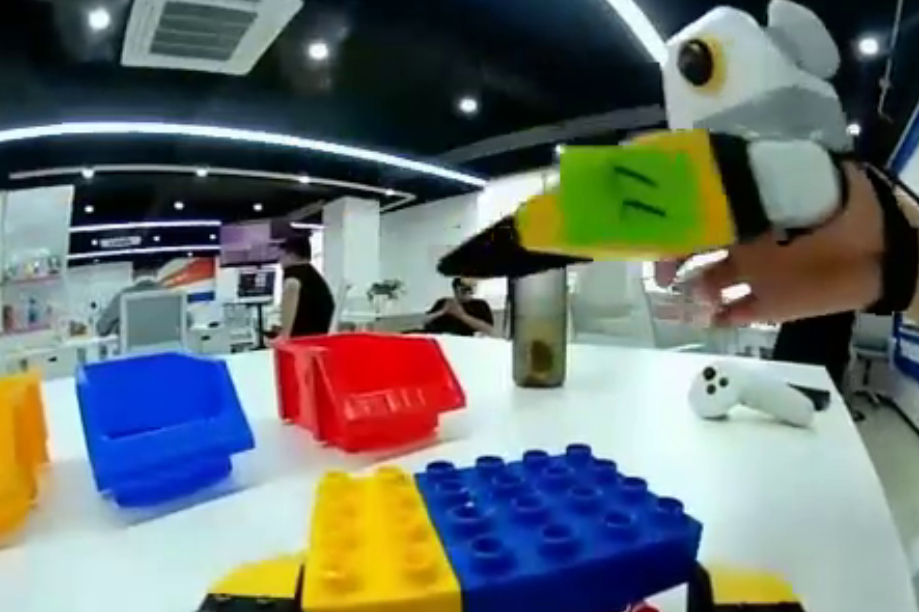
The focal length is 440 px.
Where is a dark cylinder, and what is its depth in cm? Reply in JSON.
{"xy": [544, 328], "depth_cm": 55.0}
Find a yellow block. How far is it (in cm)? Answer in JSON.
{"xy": [378, 567], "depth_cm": 8.7}
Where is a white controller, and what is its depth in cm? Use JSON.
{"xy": [762, 395], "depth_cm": 36.3}
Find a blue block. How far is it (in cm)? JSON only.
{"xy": [554, 536], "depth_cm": 10.0}
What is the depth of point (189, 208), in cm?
498.6
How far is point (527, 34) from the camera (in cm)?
250.0
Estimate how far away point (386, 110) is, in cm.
358.3
